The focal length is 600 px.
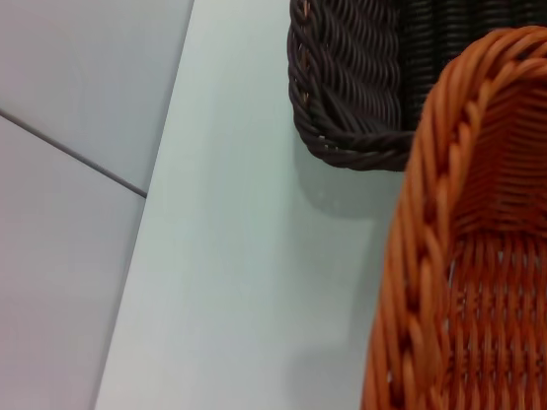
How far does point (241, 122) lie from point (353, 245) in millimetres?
128

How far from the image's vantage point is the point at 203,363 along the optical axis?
36.8 centimetres

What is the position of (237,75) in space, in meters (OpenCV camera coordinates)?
(-0.027, -0.097, 0.445)

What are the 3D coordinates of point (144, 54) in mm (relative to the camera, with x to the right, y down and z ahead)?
(-98, -115, 453)

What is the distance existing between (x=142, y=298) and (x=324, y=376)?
0.450 ft

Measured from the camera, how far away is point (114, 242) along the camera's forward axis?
1.337ft

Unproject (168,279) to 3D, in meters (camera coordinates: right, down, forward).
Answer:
(-0.070, 0.050, 0.401)

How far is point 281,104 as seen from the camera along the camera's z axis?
0.416m

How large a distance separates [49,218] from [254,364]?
0.151m

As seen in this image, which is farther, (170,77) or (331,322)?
(170,77)

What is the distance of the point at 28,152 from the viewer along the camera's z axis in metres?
0.352

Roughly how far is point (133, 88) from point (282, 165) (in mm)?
132

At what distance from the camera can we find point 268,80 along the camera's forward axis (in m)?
0.429

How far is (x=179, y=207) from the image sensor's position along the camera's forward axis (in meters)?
0.421

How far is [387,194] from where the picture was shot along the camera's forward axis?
363 mm

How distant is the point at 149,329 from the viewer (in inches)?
15.42

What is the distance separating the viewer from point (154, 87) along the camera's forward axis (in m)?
0.463

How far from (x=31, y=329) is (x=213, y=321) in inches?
4.19

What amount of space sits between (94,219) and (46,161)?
5.0 centimetres
